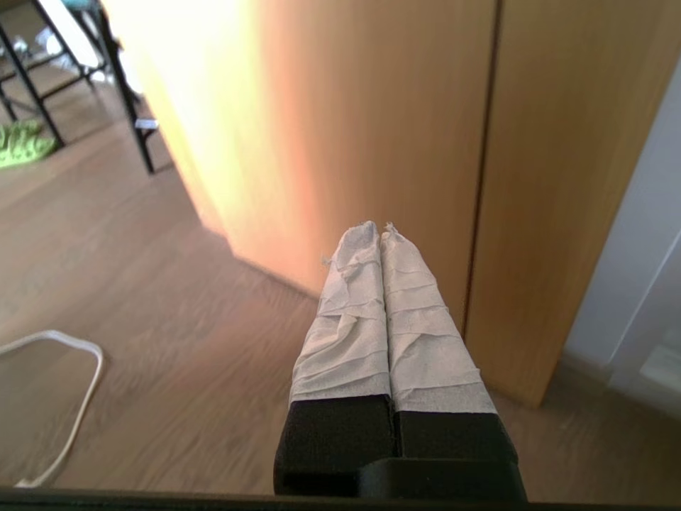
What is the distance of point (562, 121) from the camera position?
0.47 m

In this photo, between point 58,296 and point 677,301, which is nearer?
point 677,301

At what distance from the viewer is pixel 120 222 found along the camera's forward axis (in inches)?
56.11

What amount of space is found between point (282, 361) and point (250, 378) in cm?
8.0

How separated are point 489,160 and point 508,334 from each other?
0.34 meters

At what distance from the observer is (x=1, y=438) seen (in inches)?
39.10

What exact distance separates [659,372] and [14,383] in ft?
4.56

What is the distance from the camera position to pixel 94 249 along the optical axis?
1371mm

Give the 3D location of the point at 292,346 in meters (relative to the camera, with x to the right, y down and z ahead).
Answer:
(-0.109, 0.206, 1.033)

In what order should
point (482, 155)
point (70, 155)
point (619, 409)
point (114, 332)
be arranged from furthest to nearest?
1. point (70, 155)
2. point (114, 332)
3. point (619, 409)
4. point (482, 155)

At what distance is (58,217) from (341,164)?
1.23 metres

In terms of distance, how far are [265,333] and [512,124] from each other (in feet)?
2.44

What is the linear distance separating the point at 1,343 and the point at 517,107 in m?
1.34

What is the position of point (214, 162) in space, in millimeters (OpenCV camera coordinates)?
(-264, -193, 959)

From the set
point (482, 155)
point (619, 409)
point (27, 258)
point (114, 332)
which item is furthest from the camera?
point (27, 258)

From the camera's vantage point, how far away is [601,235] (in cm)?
53.6

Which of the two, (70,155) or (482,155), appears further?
(70,155)

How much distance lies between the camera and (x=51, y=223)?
58.70 inches

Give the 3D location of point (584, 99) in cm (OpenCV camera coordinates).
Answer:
(23.3, -15.0, 44.6)

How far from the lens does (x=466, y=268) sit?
2.322 ft

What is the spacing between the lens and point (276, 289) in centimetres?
114.8

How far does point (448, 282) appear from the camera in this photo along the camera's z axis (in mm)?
754
